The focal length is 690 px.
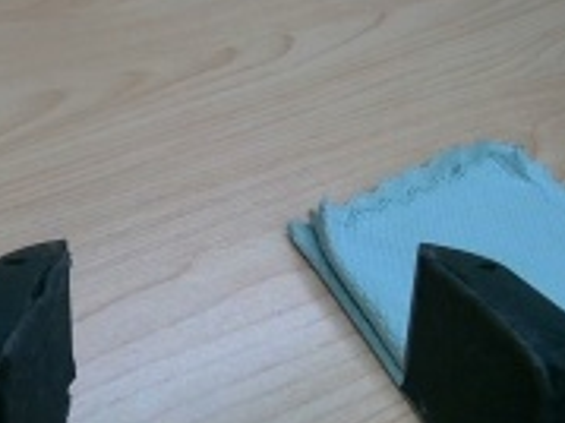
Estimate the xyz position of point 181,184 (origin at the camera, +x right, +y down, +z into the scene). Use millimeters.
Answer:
(-37, -10, 247)

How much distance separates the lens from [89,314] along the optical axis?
0.20 metres

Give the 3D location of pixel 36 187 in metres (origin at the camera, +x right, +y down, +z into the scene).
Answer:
(-0.085, -0.008, 0.227)

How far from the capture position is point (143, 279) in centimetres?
21.4

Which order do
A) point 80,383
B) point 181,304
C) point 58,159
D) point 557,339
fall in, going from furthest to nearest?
point 58,159 > point 181,304 > point 80,383 > point 557,339

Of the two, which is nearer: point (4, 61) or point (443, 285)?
point (443, 285)

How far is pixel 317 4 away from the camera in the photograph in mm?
362

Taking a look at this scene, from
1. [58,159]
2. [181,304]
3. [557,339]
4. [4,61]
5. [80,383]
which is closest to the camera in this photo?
[557,339]

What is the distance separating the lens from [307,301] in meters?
0.23

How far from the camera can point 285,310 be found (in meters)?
0.22

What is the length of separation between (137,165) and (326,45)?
13.0 centimetres

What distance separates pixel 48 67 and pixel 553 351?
24.2 cm

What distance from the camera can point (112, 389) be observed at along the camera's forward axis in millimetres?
185

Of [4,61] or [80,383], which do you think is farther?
[4,61]

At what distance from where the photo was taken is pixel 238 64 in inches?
12.09

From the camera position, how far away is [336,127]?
0.969ft

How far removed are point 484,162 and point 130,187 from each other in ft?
0.48

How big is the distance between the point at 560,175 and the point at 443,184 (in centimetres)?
6.4

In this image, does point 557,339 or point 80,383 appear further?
point 80,383

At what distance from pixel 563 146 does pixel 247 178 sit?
15.6cm

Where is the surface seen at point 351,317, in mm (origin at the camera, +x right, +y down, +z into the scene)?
(22, 35, 227)

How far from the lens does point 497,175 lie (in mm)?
296

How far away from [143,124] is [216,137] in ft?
0.09
